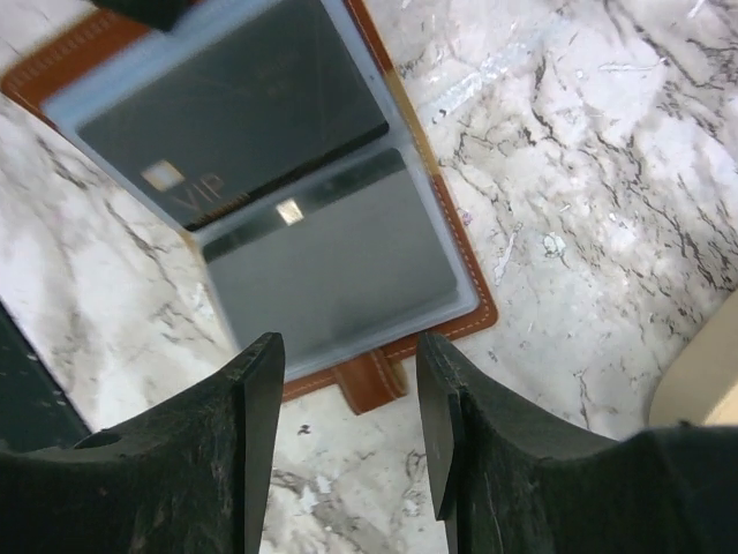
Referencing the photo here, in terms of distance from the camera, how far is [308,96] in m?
0.154

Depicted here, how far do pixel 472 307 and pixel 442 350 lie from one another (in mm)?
55

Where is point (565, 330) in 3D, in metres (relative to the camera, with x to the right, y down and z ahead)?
(0.071, 0.019, 0.180)

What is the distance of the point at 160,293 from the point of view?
0.697ft

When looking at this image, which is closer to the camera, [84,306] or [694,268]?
[694,268]

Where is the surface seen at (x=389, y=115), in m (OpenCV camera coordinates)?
(0.007, -0.053, 0.165)

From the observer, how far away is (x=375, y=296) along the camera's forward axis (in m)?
0.180

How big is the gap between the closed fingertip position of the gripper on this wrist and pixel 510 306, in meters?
0.067

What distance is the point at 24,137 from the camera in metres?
0.215

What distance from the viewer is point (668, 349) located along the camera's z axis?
6.83 inches

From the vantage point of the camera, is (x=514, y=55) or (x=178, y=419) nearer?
(x=178, y=419)

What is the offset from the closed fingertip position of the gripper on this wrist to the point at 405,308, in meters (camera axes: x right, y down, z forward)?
(0.018, -0.008, 0.030)

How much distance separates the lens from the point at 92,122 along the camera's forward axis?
15.1 centimetres

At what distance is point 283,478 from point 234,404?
134 millimetres

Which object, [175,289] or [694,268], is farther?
[175,289]

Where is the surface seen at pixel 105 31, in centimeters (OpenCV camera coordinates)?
(-7.2, -6.7, 13.6)

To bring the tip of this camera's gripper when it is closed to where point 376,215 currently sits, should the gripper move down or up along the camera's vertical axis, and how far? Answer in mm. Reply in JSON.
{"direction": "up", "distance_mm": 41}

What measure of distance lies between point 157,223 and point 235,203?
0.158 feet

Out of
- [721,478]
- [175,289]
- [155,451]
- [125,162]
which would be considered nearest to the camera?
[721,478]

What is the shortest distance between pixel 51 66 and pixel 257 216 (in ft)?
0.245

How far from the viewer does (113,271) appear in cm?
21.6

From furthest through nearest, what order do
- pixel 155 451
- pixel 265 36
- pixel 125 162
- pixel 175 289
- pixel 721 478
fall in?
pixel 175 289, pixel 125 162, pixel 265 36, pixel 155 451, pixel 721 478

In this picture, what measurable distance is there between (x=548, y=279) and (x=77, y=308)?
0.200 metres

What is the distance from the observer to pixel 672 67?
6.30 inches

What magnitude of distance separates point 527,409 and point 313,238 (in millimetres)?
111

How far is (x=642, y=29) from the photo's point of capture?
6.31 inches

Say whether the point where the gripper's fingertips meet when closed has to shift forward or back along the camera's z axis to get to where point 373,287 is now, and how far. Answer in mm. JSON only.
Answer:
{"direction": "forward", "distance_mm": 30}
